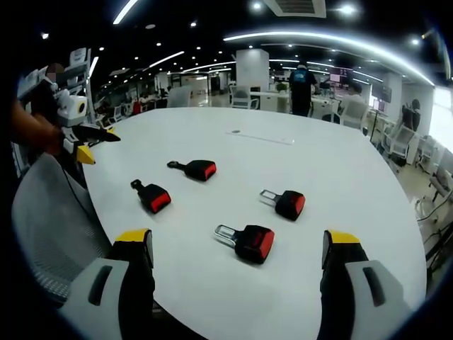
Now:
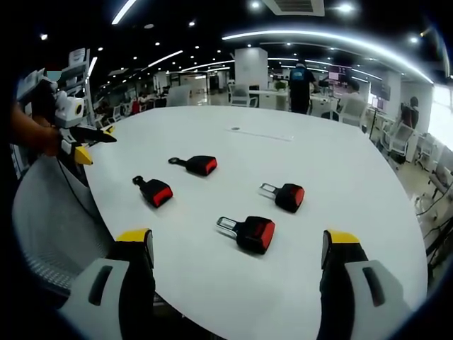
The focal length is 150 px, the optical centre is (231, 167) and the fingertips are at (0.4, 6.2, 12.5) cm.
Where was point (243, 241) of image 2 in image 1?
[242, 251]
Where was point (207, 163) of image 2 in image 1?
[206, 168]
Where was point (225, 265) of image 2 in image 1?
[223, 274]
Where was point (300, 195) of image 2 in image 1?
[300, 203]
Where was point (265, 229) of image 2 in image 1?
[263, 239]
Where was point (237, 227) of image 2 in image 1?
[236, 235]
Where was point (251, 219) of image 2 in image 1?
[250, 228]
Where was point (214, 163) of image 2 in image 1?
[214, 168]
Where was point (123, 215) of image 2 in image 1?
[122, 219]
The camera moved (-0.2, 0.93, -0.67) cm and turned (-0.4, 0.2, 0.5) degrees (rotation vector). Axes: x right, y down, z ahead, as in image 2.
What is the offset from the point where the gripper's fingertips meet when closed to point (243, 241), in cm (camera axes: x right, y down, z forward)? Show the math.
In image 1: (242, 251)
Lens distortion: too large to triangulate
Depth by eye ~ 18.8 cm
Right of the camera ~ 1.6 cm
Down from the camera ~ 10.3 cm
Offset = (right, down, depth) - fingertips = (1.6, 10.3, 18.8) - (0.4, 6.2, 12.5) = (1.2, 4.1, 6.3) cm
Would the fingertips close on that exact spot? no
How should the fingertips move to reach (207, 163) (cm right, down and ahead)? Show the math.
In image 1: (206, 168)
Lens distortion: small
With the camera's turn undone = (206, 168) rotated by (0.4, -0.2, -0.5) degrees = (205, 167)
Disparity in y = 167 - 163 = 4 px, too small to triangulate
Depth by eye ~ 35.5 cm
Right of the camera ~ -5.9 cm
Down from the camera ~ -0.7 cm
Offset = (right, down, depth) - fingertips = (-5.9, -0.7, 35.5) - (0.4, 6.2, 12.5) = (-6.3, -6.9, 23.0) cm
Would the fingertips close on that exact spot? no
